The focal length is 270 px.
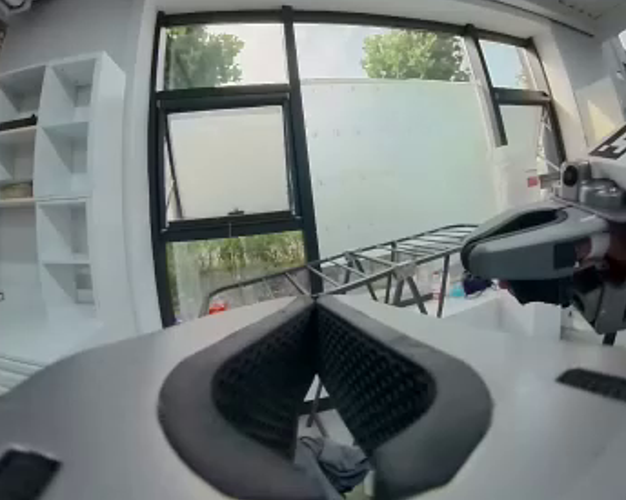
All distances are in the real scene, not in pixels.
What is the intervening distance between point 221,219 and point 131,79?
948mm

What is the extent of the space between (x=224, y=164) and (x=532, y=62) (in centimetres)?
314.4

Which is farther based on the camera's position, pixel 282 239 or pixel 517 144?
pixel 517 144

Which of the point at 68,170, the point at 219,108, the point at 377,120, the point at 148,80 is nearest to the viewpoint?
the point at 68,170

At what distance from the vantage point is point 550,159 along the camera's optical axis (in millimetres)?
2052

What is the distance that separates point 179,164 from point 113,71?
757mm

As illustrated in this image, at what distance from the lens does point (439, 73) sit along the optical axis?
1.78 m

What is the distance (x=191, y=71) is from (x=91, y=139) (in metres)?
1.00

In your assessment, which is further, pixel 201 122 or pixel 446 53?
pixel 446 53

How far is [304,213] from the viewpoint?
1.63 metres

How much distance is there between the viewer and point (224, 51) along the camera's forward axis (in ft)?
4.94

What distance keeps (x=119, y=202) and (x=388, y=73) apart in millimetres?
1927

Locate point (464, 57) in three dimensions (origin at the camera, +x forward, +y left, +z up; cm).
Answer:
(181.6, -136.6, 158.8)

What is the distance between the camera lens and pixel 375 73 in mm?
1697

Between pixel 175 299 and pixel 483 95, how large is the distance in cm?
280.3

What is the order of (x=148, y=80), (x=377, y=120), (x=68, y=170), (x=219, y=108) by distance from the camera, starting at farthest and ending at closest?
(x=377, y=120)
(x=219, y=108)
(x=148, y=80)
(x=68, y=170)

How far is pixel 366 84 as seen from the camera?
169.5 centimetres

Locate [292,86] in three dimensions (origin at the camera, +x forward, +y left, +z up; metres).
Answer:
(1.569, 0.139, 1.053)

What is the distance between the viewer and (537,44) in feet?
5.77

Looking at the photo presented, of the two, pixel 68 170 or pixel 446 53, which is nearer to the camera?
pixel 68 170

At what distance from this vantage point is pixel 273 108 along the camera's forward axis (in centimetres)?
163.5

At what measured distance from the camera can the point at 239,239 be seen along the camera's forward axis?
1.67 m

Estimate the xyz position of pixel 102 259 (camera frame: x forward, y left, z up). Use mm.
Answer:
(967, 825, -82)
